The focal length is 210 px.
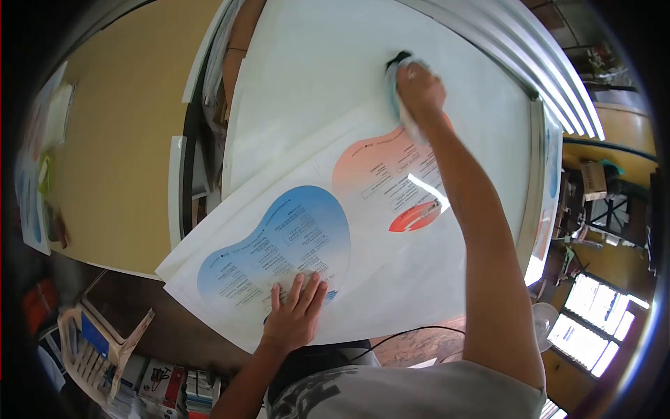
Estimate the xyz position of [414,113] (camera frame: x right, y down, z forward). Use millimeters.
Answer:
(134, -188, 325)

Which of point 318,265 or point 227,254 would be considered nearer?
point 227,254

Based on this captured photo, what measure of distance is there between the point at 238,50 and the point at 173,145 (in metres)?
0.24

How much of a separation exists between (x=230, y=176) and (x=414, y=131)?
1.070ft

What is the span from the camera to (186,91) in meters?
0.27

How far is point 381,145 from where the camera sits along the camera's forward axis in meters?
0.36

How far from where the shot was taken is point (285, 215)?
1.117 ft

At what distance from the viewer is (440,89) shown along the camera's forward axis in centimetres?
30.0

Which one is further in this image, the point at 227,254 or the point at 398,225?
the point at 398,225

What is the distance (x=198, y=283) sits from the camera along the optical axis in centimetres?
30.9

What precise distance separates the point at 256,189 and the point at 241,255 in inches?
4.49

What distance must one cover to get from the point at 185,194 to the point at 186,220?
5.6 centimetres

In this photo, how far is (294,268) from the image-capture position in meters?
0.36

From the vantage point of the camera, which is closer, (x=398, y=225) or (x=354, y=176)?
(x=354, y=176)

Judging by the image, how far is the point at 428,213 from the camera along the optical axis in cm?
41.8

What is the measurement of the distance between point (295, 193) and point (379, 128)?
185 millimetres

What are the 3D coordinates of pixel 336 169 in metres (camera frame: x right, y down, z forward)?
(-0.004, -0.085, 0.349)

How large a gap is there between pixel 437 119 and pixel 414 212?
187 millimetres

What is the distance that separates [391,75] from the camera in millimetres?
321

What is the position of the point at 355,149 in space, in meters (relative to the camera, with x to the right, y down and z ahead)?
(0.030, -0.120, 0.349)

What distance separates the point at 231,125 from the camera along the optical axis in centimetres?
28.5
